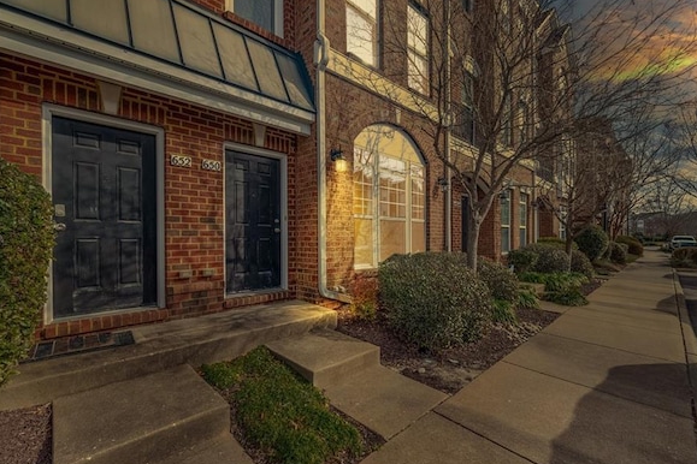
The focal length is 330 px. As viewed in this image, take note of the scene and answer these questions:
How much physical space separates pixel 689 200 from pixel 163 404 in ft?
116

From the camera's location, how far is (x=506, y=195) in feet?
36.3

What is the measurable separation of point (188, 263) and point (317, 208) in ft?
6.43

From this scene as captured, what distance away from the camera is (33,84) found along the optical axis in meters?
3.23

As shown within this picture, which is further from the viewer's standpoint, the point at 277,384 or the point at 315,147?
the point at 315,147

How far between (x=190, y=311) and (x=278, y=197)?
2148 mm

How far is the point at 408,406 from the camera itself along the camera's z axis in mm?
2886

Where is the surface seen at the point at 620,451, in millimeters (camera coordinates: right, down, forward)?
(1997, 1615, 2386)

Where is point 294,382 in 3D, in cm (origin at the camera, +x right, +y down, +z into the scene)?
(-51, 142, 303)

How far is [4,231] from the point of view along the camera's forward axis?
193 cm

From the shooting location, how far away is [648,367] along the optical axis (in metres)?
3.83

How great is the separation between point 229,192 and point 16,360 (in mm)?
3030

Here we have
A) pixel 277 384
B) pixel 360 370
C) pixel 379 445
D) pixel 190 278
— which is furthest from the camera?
pixel 190 278

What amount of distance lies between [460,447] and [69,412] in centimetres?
283

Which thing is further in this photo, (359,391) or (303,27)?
(303,27)

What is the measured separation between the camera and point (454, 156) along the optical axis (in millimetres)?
8237

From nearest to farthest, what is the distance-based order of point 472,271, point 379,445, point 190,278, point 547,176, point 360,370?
point 379,445 < point 360,370 < point 190,278 < point 472,271 < point 547,176

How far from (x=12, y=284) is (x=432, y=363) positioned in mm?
3765

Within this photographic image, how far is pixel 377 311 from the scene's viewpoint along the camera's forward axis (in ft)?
16.3

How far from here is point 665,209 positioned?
2384 centimetres

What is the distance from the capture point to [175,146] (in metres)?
4.09

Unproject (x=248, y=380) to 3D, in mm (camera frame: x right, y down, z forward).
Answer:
(-942, 1403, 3052)

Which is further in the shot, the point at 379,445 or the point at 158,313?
the point at 158,313
